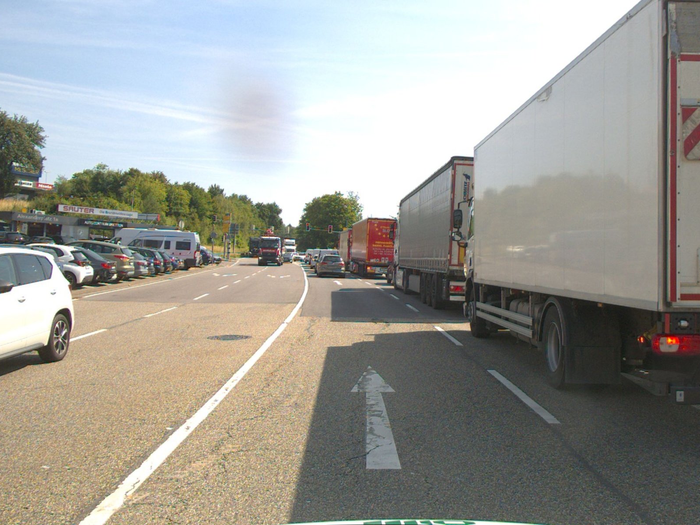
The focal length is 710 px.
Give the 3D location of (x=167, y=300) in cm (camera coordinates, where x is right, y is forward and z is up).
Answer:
(-600, 2356, -119)

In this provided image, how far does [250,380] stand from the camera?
8.78 metres

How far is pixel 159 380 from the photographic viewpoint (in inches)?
341

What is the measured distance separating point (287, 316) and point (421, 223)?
836 centimetres

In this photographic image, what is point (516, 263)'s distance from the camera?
412 inches

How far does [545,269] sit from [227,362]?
15.2 feet

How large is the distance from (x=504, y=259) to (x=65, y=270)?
22.3ft

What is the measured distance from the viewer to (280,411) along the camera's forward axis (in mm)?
7070

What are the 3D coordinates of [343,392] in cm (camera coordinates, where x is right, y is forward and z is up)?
(-7, 806, -141)

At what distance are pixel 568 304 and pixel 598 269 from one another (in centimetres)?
131

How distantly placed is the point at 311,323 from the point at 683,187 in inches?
454

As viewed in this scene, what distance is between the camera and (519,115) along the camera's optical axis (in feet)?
33.8

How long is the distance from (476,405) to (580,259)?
6.20ft

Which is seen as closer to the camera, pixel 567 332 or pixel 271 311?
pixel 567 332

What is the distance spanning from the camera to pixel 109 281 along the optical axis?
2963 cm

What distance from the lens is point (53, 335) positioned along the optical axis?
9.89 m

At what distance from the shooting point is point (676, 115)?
5.43 m

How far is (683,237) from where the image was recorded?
17.7 feet

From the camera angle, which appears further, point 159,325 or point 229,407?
point 159,325

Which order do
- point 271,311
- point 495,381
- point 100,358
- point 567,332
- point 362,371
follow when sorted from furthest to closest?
point 271,311
point 100,358
point 362,371
point 495,381
point 567,332

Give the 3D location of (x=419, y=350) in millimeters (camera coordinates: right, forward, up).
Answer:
(1178, 11896, -1418)

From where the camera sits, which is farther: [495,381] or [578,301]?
[495,381]

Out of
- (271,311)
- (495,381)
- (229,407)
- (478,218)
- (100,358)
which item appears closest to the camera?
(229,407)
